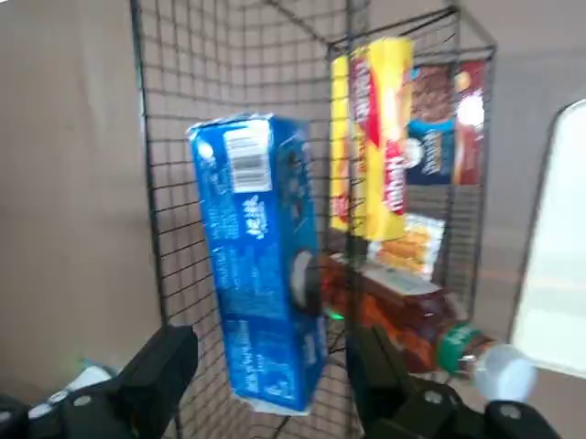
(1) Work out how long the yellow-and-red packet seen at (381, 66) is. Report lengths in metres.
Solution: 0.195
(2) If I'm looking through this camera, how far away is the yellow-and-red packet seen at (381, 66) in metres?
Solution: 0.335
